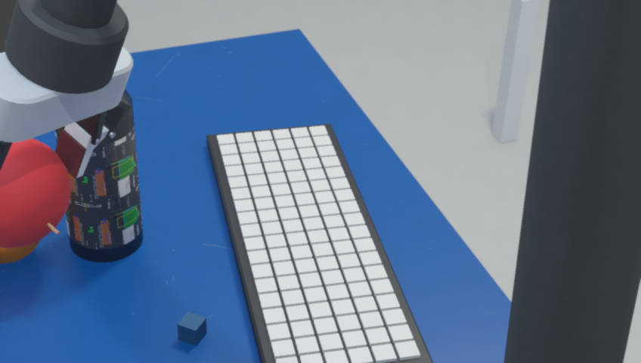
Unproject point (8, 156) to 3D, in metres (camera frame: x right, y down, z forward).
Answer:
(-0.208, -0.017, 0.713)

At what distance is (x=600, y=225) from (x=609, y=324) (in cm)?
4.5

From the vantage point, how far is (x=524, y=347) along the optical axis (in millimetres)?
394

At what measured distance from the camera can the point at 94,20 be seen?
25.08 inches

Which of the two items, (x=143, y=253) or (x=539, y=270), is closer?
(x=539, y=270)

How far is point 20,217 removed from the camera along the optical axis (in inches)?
28.00

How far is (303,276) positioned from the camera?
2.956 ft

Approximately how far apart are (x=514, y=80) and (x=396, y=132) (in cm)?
31.9

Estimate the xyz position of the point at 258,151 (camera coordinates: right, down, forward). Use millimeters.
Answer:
(-62, -30, 1060)

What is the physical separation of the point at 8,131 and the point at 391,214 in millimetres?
446

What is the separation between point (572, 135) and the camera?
33.8 centimetres

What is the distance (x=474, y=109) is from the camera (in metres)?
2.749

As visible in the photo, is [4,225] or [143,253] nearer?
[4,225]

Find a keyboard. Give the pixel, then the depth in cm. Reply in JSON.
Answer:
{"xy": [310, 251], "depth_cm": 92.9}

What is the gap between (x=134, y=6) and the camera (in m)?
3.173

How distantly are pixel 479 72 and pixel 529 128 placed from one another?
0.959 feet

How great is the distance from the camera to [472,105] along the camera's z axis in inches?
108.82

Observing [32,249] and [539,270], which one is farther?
[32,249]
